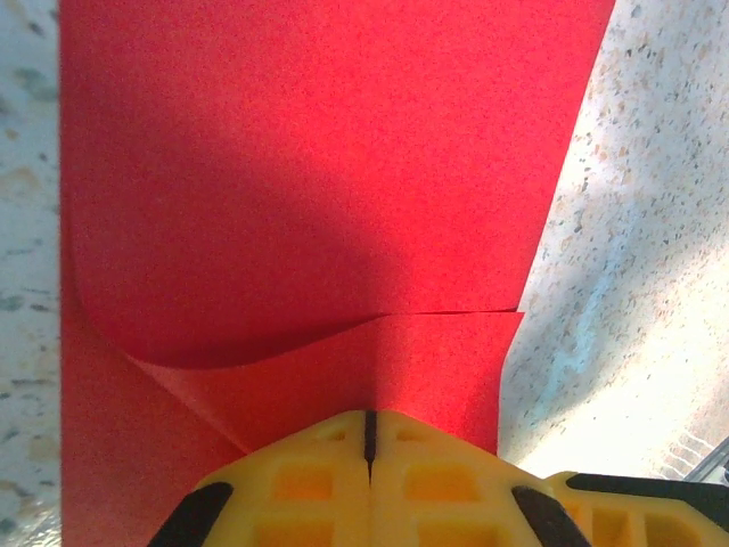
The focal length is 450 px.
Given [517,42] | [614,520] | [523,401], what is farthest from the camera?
[523,401]

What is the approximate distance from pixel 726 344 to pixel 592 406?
179mm

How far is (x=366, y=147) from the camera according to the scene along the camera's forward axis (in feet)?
0.23

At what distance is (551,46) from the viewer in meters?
0.09

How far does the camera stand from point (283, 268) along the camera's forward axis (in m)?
0.07

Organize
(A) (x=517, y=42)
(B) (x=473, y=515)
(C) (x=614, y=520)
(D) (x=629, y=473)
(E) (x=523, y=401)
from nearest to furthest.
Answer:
(B) (x=473, y=515) → (A) (x=517, y=42) → (C) (x=614, y=520) → (E) (x=523, y=401) → (D) (x=629, y=473)

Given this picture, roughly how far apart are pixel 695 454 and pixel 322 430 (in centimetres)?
42.6

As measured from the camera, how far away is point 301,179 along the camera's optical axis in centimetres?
6.5

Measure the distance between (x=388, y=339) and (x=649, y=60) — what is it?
0.10 m

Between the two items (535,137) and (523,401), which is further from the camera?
(523,401)

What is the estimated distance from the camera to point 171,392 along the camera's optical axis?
0.210 ft

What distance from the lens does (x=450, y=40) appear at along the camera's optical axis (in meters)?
0.07

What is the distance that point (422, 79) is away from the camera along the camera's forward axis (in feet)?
0.23

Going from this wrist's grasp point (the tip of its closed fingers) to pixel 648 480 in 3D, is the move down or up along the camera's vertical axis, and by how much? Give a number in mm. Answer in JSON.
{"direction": "down", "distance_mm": 18}

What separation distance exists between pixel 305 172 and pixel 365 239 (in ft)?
0.06

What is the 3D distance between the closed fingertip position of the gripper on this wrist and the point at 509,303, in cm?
4.7

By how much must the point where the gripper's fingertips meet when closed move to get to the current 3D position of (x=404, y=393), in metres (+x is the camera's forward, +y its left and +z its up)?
(0.003, -0.008, 0.008)

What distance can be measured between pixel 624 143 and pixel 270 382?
108mm

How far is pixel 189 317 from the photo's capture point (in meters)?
0.06

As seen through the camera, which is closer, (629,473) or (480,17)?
(480,17)

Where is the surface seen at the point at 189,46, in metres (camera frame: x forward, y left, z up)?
(0.050, 0.020, 0.026)

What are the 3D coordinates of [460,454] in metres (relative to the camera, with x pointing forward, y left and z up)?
(0.072, -0.016, -0.029)

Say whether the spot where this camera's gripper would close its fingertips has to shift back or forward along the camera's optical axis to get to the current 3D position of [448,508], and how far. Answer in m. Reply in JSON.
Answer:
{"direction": "back", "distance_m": 0.035}

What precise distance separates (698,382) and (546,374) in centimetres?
21.1

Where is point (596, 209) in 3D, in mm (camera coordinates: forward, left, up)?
(120, -63, 17)

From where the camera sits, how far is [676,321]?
7.91 inches

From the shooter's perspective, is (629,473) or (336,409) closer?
(336,409)
